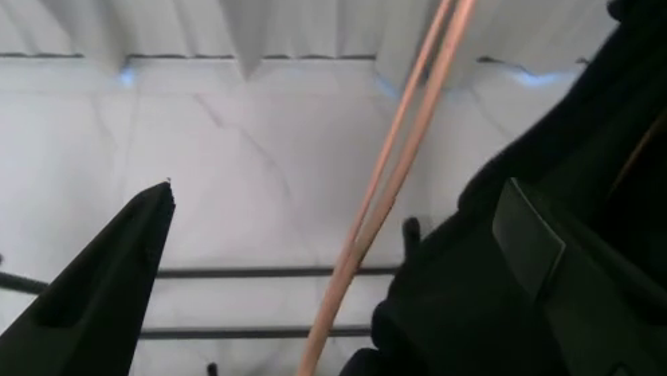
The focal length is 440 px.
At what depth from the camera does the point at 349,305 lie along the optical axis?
1028 millimetres

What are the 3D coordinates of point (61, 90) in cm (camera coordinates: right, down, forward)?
(-75.8, -27.2, 116.5)

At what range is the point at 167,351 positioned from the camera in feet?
3.18

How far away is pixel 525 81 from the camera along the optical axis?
1.25 m

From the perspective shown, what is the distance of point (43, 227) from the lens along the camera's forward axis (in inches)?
41.12

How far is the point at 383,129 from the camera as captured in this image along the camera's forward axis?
3.879 ft

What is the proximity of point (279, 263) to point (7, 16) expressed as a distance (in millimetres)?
928

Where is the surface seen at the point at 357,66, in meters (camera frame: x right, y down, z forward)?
(0.063, -0.337, 1.233)

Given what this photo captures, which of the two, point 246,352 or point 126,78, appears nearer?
point 246,352

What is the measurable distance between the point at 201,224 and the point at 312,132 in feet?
1.22

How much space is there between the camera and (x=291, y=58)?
1.23m

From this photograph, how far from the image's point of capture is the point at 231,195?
1.10 meters

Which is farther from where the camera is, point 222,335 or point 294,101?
point 294,101

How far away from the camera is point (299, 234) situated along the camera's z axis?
107.4cm

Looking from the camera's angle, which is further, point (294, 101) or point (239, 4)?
point (294, 101)

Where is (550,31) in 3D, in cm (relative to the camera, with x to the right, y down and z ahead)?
(52.2, -37.7, 110.1)

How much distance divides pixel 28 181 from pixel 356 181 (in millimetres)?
852

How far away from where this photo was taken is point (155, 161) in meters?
1.12

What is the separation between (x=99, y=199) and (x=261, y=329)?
0.53 metres

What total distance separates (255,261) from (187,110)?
17.90 inches

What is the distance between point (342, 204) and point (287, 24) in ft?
1.57
